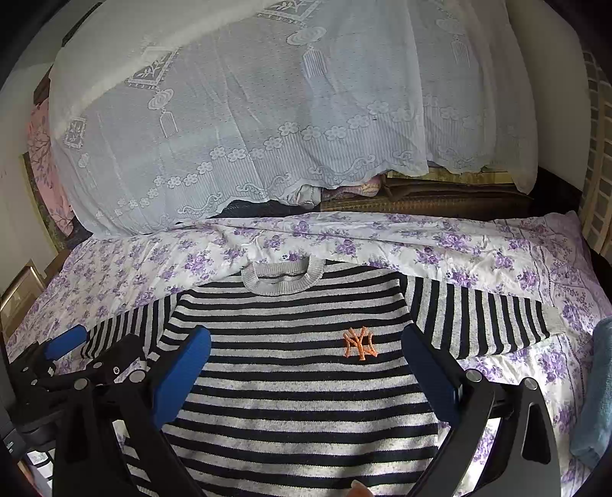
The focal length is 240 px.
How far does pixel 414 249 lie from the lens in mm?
407

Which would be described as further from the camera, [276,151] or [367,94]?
[276,151]

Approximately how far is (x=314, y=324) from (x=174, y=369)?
0.280 meters

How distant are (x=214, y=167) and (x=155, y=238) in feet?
0.931

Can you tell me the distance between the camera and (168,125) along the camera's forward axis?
1.691ft

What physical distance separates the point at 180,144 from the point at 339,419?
29.04 inches

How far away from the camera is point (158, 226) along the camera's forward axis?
0.712 m

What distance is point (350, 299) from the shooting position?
366 millimetres

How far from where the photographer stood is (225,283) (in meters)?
0.443

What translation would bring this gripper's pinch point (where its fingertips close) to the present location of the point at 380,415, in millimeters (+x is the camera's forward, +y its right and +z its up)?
(84, 80, -138)

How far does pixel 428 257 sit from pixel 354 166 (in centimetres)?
29.4

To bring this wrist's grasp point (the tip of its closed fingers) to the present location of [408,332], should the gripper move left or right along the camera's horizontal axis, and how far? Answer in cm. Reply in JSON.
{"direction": "right", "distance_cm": 4.8}

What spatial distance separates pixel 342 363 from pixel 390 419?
0.326ft

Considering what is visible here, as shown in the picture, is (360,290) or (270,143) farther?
(270,143)

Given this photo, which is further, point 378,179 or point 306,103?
point 378,179

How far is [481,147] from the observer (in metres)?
0.444

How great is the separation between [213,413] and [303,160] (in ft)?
1.869

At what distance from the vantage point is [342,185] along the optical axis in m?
0.578

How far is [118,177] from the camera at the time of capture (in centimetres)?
58.9

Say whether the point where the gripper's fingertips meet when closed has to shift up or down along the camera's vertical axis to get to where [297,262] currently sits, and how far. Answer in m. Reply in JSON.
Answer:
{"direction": "up", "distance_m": 0.031}

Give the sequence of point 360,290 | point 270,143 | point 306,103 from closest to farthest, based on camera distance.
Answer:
point 360,290
point 306,103
point 270,143

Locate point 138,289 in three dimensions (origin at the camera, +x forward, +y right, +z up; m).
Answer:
(0.453, -0.406, -0.070)

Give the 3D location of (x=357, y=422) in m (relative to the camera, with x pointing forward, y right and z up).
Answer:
(0.212, 0.055, -0.180)

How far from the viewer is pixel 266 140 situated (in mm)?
551

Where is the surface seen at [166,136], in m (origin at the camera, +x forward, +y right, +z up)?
(0.534, -0.419, 0.366)

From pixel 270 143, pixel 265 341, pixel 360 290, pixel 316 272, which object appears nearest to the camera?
pixel 265 341

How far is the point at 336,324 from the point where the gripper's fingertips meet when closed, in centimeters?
21.7
